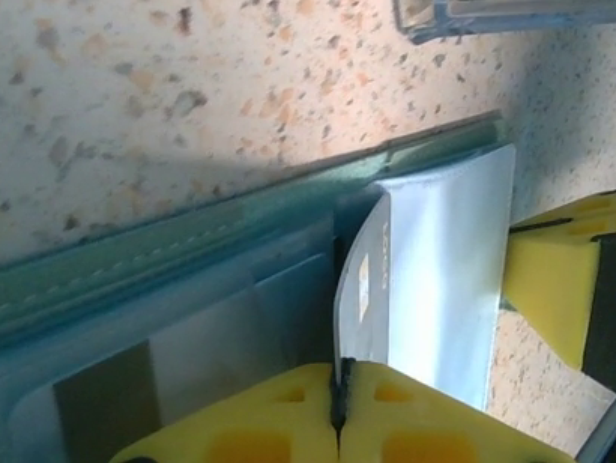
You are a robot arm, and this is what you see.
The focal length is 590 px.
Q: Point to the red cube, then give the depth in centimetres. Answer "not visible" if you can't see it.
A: not visible
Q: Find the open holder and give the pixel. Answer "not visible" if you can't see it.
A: (78, 290)
